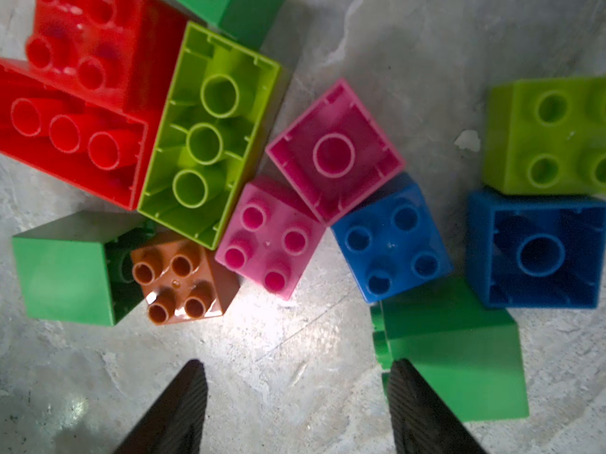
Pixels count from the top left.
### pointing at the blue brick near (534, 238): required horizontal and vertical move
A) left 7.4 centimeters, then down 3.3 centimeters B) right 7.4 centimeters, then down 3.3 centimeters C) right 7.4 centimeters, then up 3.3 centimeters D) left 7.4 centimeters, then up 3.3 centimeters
C) right 7.4 centimeters, then up 3.3 centimeters

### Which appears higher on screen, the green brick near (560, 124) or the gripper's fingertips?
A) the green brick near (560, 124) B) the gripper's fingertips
A) the green brick near (560, 124)

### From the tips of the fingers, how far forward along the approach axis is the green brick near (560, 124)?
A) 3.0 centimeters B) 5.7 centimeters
A) 3.0 centimeters

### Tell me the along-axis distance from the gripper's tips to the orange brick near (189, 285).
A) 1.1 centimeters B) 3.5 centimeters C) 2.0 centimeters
B) 3.5 centimeters

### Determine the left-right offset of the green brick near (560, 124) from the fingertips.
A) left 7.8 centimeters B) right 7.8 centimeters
B) right 7.8 centimeters

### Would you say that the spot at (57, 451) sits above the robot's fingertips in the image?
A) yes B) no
B) no

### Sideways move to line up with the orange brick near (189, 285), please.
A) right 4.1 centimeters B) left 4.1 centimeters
B) left 4.1 centimeters

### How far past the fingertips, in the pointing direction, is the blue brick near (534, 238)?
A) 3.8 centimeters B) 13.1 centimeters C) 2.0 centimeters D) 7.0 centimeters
C) 2.0 centimeters

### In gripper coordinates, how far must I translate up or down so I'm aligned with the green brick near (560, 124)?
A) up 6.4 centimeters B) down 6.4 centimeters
A) up 6.4 centimeters

